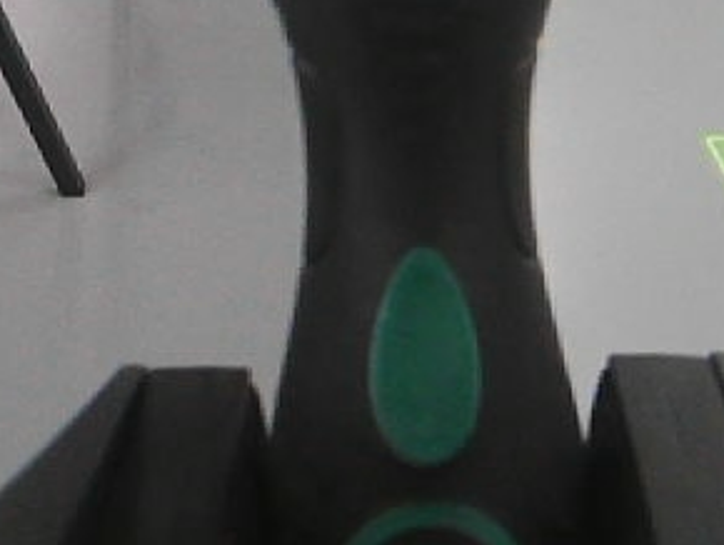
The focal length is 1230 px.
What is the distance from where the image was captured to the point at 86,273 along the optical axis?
1826mm

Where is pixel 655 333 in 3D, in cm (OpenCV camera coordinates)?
(42.2, 8.8, 177.3)

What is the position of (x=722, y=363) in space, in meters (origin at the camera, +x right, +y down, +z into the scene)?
(0.030, 0.008, 0.103)

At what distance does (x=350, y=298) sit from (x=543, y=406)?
18 millimetres

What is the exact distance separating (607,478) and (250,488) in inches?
1.11

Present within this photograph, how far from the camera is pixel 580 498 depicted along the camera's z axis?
101 mm

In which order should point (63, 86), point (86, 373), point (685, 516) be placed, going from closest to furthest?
point (685, 516), point (86, 373), point (63, 86)

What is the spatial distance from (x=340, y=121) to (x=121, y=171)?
1.985m

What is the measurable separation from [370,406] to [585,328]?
1.712 m

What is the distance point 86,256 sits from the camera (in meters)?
1.859

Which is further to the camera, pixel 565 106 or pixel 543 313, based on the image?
pixel 565 106

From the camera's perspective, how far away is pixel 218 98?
2235 mm

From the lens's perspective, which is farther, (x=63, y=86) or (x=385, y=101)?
(x=63, y=86)

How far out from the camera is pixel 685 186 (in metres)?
2.095

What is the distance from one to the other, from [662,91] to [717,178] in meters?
0.308

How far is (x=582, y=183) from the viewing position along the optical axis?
207.7 cm

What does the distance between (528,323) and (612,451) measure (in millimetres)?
12

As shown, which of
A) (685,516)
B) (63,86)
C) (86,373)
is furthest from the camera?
(63,86)

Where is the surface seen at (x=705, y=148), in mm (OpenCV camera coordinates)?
(621, -221, 2192)

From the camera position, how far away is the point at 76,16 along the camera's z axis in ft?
8.118

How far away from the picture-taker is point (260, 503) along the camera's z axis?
0.102 meters

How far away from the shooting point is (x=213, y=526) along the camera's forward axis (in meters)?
0.093

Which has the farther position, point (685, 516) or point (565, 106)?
point (565, 106)
